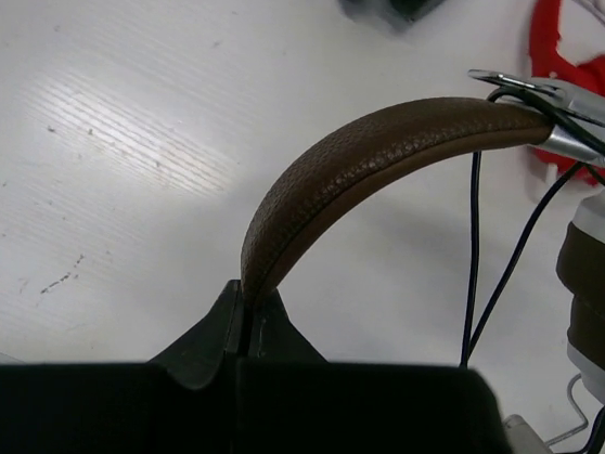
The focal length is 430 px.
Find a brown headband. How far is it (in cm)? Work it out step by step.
Pixel: (397, 140)
Opposite edges: (243, 248), (496, 104)
Size in the image = sqrt((496 - 243)^2 + (248 - 104)^2) = 291 px
Real size: about 7.4 cm
Depth = focal length * real size / size in the image = 430 * 7.4 / 291 = 10.9 cm
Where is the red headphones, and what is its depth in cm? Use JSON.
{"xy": [594, 75], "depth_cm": 29.8}
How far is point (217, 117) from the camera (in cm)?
31.3
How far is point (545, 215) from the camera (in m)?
0.37
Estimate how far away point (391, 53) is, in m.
0.33
